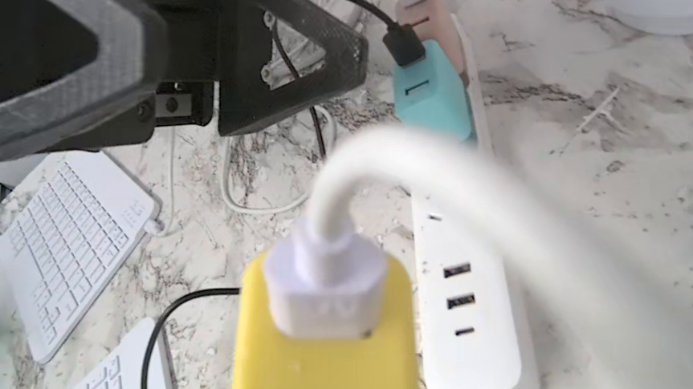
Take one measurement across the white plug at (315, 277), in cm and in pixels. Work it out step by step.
Physical size: about 1.5 cm
Edge pixels: (265, 277), (385, 277)
Size in the image = 385 - 265 = 120 px
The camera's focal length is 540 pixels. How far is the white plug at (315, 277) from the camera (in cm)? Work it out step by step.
Depth = focal length * physical size / size in the image = 540 * 1.5 / 120 = 6.8 cm
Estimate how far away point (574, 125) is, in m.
0.28
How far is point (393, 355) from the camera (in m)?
0.07
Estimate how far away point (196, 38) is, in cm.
19.1
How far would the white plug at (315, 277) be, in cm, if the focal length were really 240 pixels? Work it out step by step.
Depth = focal length * physical size / size in the image = 240 * 1.5 / 120 = 3.0 cm
